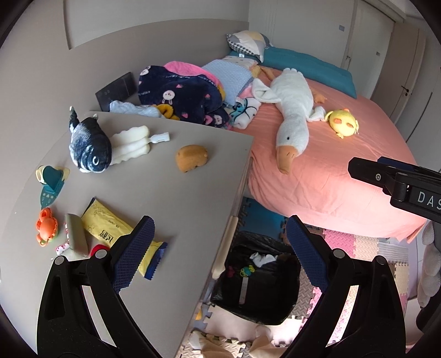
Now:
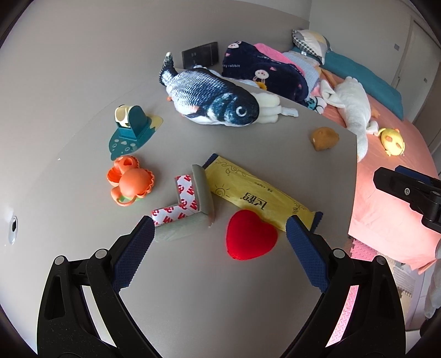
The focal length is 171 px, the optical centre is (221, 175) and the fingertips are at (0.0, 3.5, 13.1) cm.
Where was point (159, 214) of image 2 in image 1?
[59, 249]
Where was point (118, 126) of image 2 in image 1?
[42, 183]
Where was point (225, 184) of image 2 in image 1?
[92, 224]
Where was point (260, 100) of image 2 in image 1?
[128, 137]
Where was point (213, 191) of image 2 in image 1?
[87, 230]
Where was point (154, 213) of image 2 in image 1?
[57, 249]
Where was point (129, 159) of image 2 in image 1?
[45, 211]
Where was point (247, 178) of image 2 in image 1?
[105, 217]
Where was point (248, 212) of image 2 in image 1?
[99, 246]
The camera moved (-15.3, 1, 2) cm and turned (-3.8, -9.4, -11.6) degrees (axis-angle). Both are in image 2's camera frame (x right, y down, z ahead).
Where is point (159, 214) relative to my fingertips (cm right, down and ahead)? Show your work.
In image 1: (59, 249)
Lens distortion: too large to triangulate
Depth by eye ≈ 15.5 cm
Right of the camera ≈ -6.0 cm
Down from the camera ≈ 3.8 cm
Offset = (right, down, depth) - fingertips = (-6.0, 3.8, 15.5) - (0.0, 3.5, 13.1) = (-6.0, 0.3, 2.4) cm
Between the fingers? no
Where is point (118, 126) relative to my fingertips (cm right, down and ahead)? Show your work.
In image 1: (42, 183)
Lens distortion: too large to triangulate
Depth by eye ≈ 22.3 cm
Right of the camera ≈ -16.0 cm
Down from the camera ≈ -7.6 cm
Offset = (right, down, depth) - fingertips = (-16.0, -7.6, 22.3) - (0.0, 3.5, 13.1) = (-16.0, -11.1, 9.2) cm
Between the fingers? no
